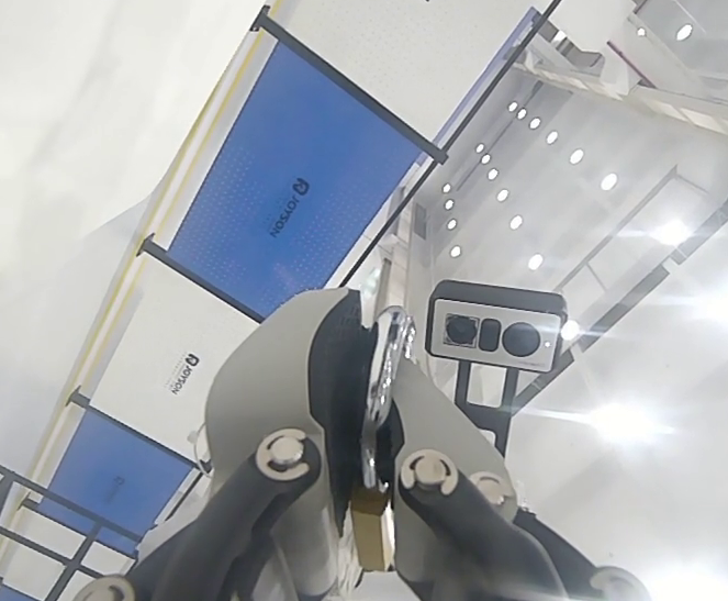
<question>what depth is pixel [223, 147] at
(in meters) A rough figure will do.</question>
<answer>3.15 m</answer>
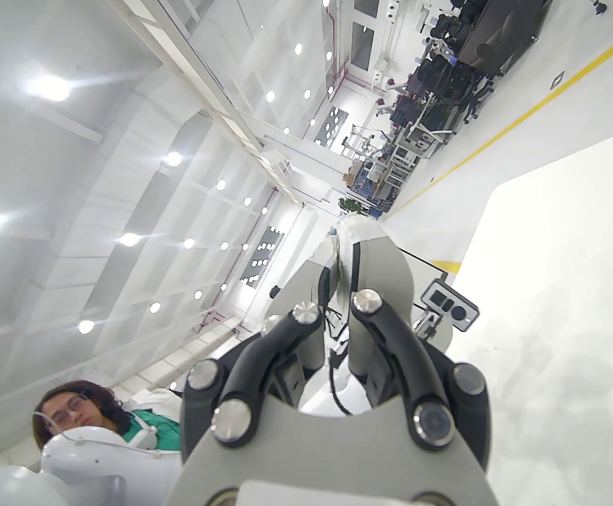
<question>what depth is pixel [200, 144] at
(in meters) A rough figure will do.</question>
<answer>3.82 m</answer>
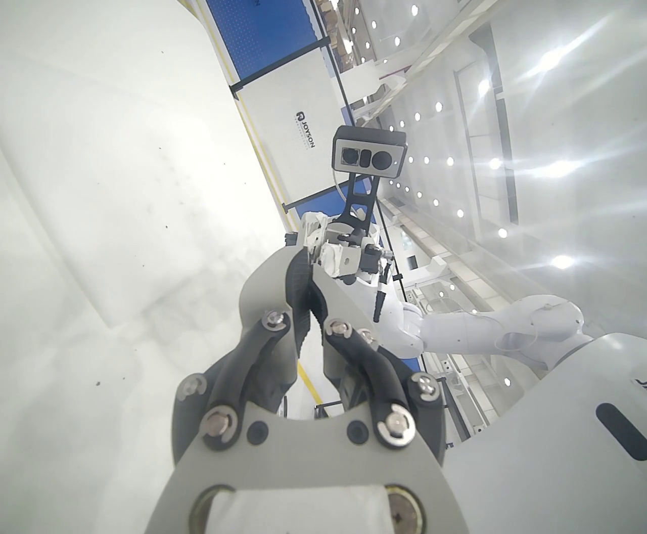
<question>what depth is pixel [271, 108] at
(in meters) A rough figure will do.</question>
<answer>2.69 m</answer>
